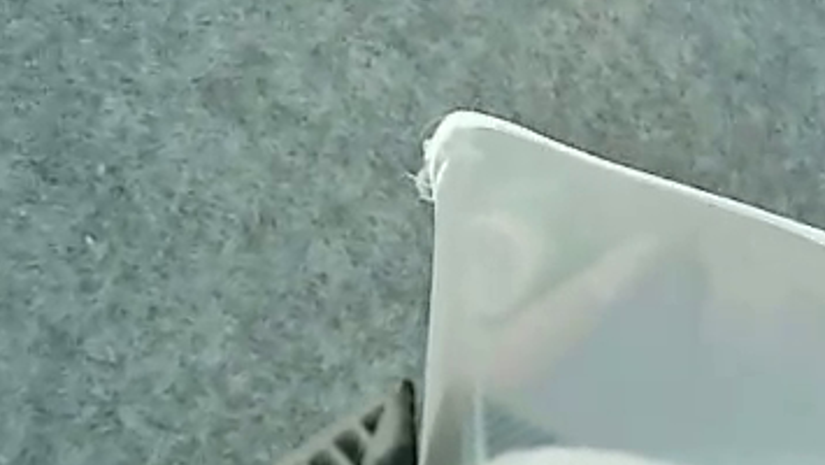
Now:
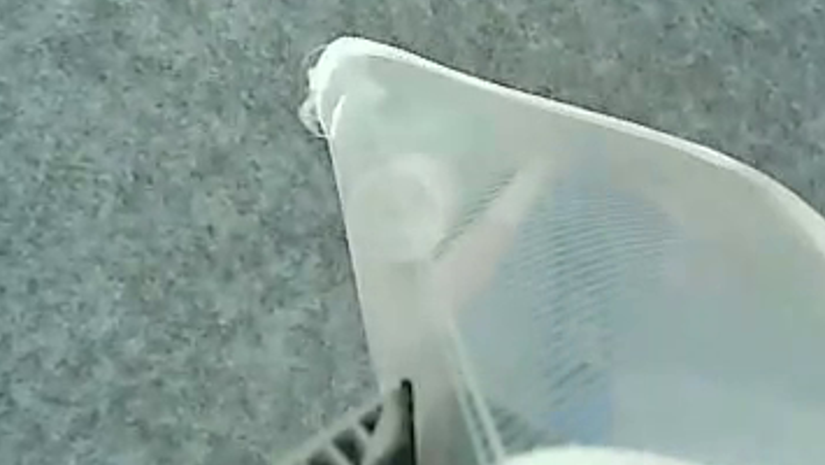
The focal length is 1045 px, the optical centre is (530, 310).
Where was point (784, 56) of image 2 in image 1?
out of view
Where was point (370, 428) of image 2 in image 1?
on the gripper
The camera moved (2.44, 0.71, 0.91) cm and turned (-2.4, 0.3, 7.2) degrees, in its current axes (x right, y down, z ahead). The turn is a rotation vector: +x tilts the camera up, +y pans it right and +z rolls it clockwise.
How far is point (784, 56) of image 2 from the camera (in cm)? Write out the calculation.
In image 1: out of view, so can't triangulate
Estimated depth ≈ 34.7 cm
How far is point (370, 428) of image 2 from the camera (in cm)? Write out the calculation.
In image 1: it moves with the camera, so can't triangulate
Estimated depth ≈ 13.8 cm
